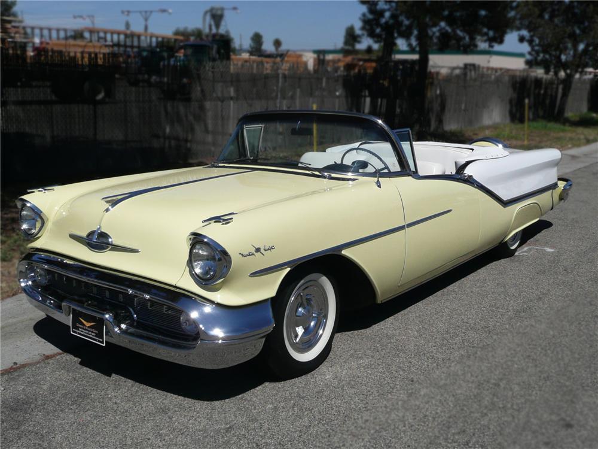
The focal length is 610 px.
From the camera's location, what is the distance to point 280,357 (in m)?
3.44

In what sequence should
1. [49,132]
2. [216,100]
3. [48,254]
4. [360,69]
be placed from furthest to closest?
[360,69] → [216,100] → [49,132] → [48,254]

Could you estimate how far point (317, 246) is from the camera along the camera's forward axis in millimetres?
3496

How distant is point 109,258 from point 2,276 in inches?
122

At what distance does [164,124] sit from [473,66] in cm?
1540

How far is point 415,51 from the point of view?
57.3ft

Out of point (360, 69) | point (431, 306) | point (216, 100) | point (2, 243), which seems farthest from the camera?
point (360, 69)

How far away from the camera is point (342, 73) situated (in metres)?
16.8

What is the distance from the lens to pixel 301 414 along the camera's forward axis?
320 cm

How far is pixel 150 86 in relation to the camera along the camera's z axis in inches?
475

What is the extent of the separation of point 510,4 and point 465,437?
597 inches

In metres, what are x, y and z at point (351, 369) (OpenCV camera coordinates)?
(0.31, 0.87, 3.68)

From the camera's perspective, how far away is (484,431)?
116 inches

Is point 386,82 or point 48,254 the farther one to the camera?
point 386,82

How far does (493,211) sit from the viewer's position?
510 centimetres

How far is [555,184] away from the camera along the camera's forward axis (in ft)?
20.7

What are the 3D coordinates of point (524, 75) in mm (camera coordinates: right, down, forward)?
(9671, -6409, 26328)

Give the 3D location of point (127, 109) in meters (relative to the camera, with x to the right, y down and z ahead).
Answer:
(-3.22, -2.17, 11.53)

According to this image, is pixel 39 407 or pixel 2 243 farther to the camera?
pixel 2 243

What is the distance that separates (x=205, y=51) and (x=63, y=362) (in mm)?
21540

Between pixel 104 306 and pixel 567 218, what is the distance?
6019 millimetres

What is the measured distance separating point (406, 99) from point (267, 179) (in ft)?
49.3

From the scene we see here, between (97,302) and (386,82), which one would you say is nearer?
(97,302)
